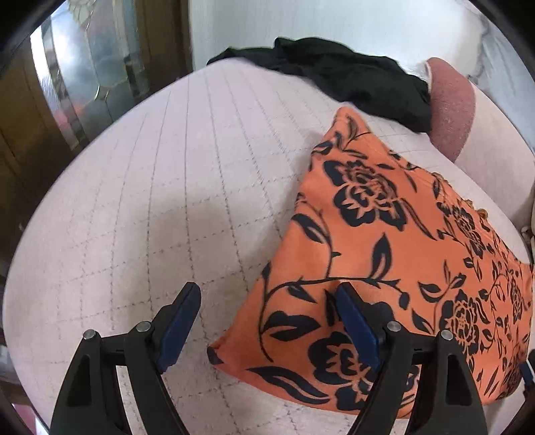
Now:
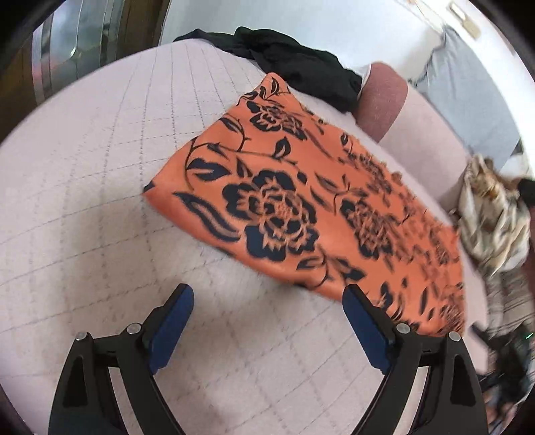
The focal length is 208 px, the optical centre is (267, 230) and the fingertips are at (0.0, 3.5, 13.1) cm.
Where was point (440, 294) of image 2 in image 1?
[507, 364]
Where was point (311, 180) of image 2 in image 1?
[413, 298]
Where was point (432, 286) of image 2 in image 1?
[503, 361]
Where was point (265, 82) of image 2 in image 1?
[339, 123]
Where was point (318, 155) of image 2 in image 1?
[419, 243]
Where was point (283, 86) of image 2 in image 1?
[361, 125]
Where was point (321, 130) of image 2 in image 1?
[413, 183]
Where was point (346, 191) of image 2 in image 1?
[447, 289]
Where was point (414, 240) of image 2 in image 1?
[498, 310]
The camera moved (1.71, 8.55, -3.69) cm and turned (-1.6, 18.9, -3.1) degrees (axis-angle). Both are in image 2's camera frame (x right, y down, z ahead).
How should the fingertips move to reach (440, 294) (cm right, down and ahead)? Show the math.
In image 1: (507, 364)
Lens distortion: too large to triangulate
Depth ≈ 19.4 cm
Right of the camera ≈ 23.1 cm
Down from the camera ≈ 8.6 cm
Offset = (right, down, depth) - fingertips = (23.1, 8.6, 19.4) - (0.0, 3.5, 13.1) = (23.1, 5.1, 6.3) cm
If I closed now, would that point be between the fingertips? no
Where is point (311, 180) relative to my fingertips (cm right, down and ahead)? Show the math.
In image 1: (413, 298)
Lens distortion: too large to triangulate
Depth ≈ 16.7 cm
Right of the camera ≈ 3.7 cm
Down from the camera ≈ -4.1 cm
Offset = (right, down, depth) - fingertips = (3.7, -4.1, 16.7) - (0.0, 3.5, 13.1) = (3.7, -7.6, 3.6) cm
If I closed now, would that point be between the fingertips? no
